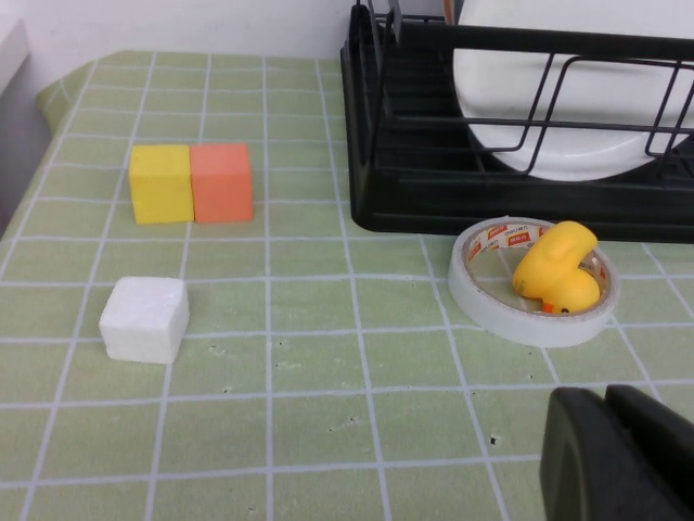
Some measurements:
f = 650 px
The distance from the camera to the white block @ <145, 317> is thirty-three centimetres.
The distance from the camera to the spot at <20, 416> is thirty-one centimetres.
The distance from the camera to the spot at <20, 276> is thirty-eight centimetres.
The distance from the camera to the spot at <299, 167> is fifty centimetres.
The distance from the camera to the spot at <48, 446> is thirty centimetres.
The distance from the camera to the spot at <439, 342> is thirty-seven centimetres.
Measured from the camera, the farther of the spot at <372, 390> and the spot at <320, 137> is the spot at <320, 137>.
